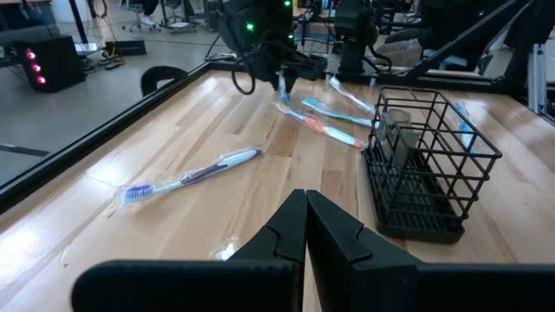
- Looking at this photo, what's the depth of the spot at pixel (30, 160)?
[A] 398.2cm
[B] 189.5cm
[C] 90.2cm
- B
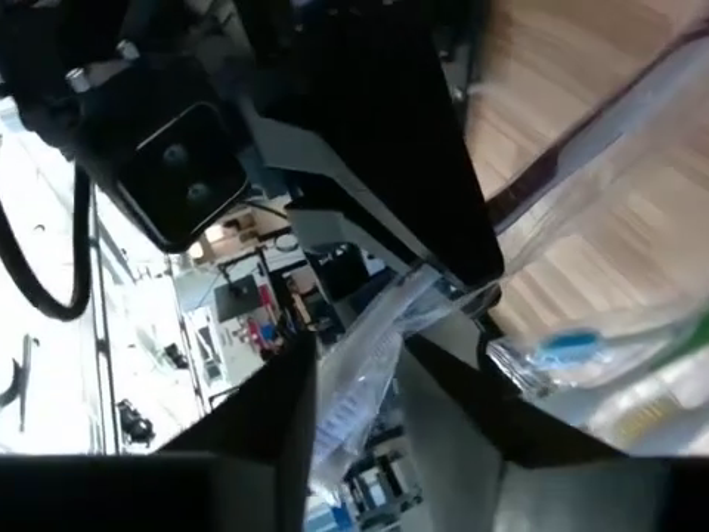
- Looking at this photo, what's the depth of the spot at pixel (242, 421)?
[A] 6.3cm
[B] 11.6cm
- A
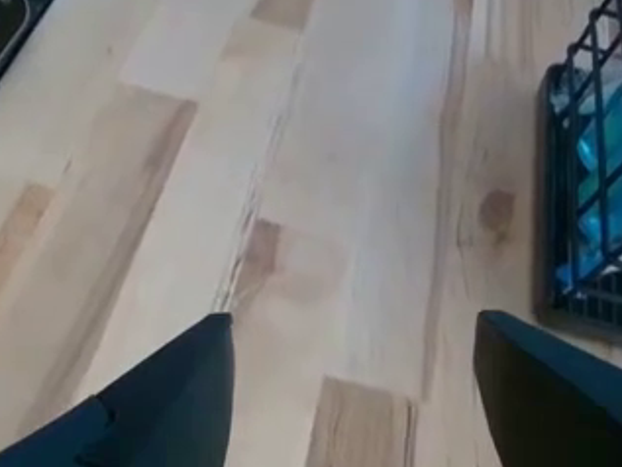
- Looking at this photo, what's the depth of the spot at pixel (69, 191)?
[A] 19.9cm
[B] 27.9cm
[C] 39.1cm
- B
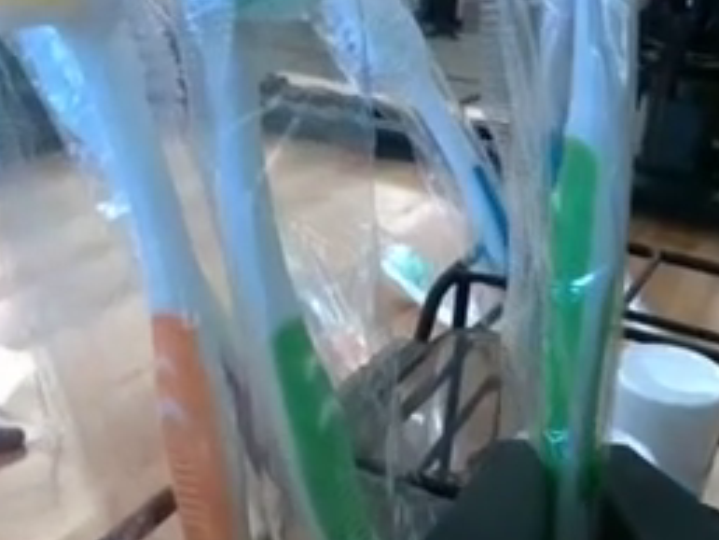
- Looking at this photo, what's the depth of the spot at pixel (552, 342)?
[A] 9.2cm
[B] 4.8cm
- A
